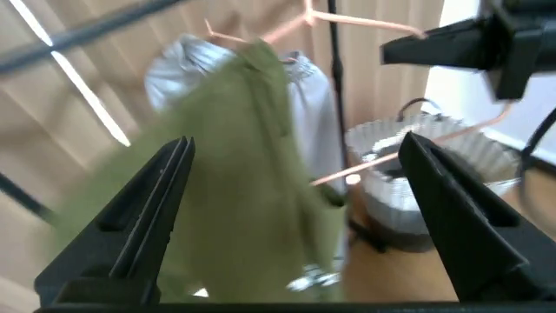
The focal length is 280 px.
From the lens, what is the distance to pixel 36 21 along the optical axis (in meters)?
0.50

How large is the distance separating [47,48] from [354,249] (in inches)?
47.36

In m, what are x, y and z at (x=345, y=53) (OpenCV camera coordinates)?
(0.243, -0.360, 0.975)

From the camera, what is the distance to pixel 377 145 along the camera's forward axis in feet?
3.65

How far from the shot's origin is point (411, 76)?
50.22 inches

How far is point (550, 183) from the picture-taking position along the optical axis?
4.285 feet

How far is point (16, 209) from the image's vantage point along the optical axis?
67.5 centimetres

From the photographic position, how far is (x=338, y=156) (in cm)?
65.4

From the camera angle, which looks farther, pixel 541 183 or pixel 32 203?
pixel 541 183

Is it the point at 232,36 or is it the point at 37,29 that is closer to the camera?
the point at 37,29

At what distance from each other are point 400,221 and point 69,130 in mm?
1031

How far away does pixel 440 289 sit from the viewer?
1.06 metres

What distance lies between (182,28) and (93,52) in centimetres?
19.2

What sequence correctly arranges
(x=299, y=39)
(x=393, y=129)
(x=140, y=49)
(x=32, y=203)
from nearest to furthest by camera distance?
(x=32, y=203)
(x=140, y=49)
(x=299, y=39)
(x=393, y=129)

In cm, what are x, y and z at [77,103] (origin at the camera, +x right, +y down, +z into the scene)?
(-41.7, -11.4, 59.5)

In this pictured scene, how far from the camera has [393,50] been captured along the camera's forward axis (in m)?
0.25

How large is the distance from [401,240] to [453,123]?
47.7cm

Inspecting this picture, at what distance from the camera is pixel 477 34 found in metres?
0.24

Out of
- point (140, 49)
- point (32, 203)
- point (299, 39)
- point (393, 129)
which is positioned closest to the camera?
point (32, 203)

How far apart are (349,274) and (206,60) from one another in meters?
1.01

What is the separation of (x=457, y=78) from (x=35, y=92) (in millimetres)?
1628

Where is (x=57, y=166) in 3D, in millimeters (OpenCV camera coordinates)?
(-515, 21, 668)

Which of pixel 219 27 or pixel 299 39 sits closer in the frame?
pixel 219 27
